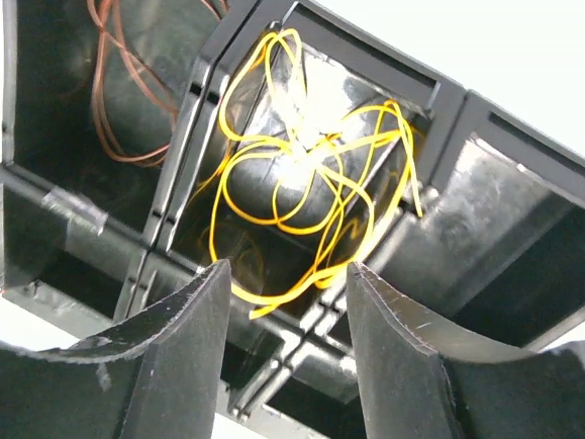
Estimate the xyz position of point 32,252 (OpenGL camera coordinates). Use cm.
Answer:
(-23.7, -3.0, -35.6)

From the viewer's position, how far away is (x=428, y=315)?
0.092m

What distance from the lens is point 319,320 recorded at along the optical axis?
26.7 centimetres

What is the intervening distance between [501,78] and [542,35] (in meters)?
0.029

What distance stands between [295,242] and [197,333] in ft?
0.774

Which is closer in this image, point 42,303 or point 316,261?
point 316,261

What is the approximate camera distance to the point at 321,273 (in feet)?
0.806

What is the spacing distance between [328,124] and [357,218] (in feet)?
0.224

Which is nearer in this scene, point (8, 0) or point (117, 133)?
point (8, 0)

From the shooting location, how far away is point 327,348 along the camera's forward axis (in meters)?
0.274

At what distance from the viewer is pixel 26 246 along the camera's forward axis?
34.0 centimetres

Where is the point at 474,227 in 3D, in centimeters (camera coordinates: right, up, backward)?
(13.3, -0.6, -28.8)

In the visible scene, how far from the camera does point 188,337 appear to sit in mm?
89

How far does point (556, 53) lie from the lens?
0.226 meters

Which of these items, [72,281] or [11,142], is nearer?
[11,142]

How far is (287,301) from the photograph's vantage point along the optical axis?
27.7 centimetres

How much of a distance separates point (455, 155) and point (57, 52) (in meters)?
0.253
